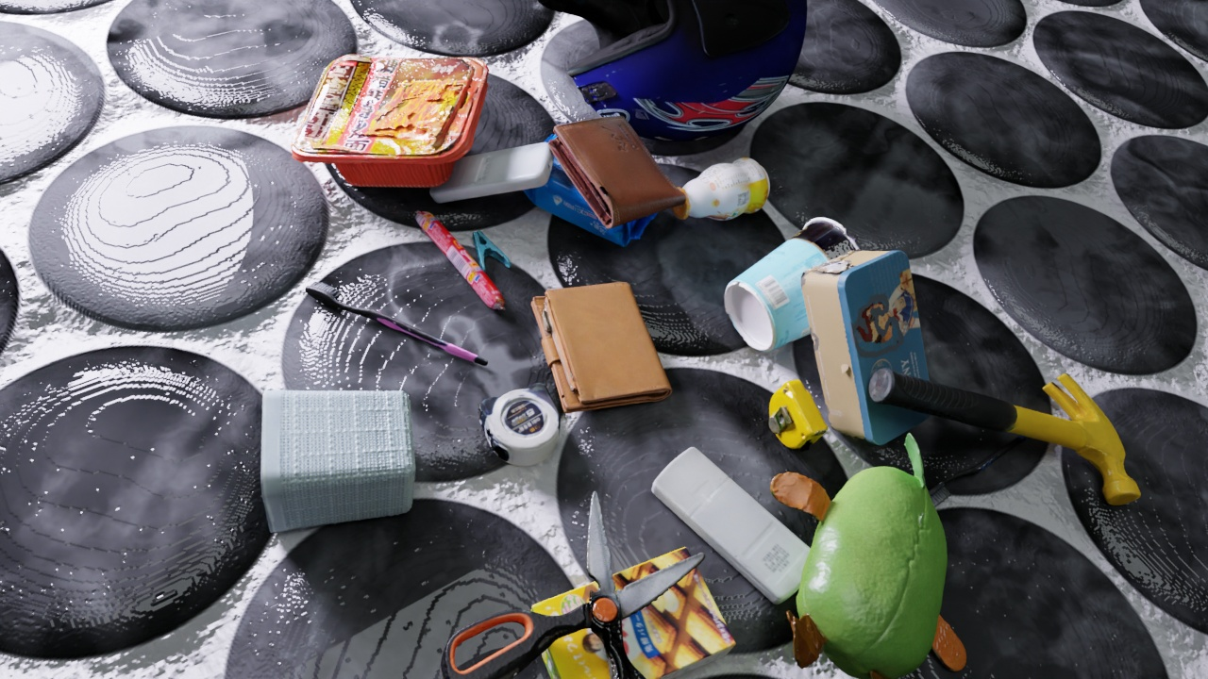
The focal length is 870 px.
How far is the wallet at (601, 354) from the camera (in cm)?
82.9
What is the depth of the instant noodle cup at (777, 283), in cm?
86.7
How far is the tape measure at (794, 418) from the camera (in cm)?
79.9
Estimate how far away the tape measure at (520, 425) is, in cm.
76.2
